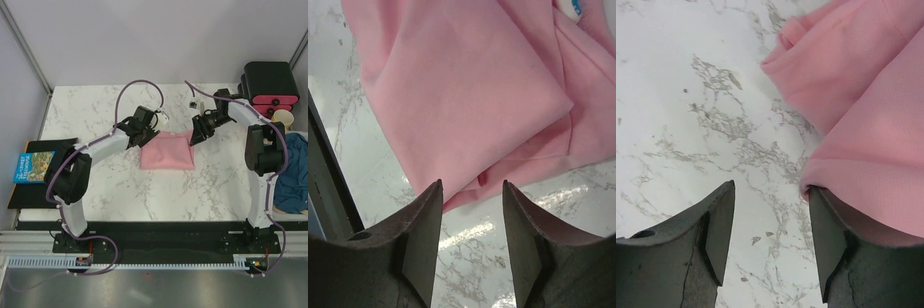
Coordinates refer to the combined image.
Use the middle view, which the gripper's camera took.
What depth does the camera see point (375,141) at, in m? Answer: 0.330
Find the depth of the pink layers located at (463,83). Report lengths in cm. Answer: 17.5
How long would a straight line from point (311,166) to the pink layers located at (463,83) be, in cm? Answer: 42.0
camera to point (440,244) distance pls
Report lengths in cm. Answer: 28.1
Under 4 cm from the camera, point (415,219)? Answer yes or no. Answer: No.
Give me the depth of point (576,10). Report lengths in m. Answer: 0.143
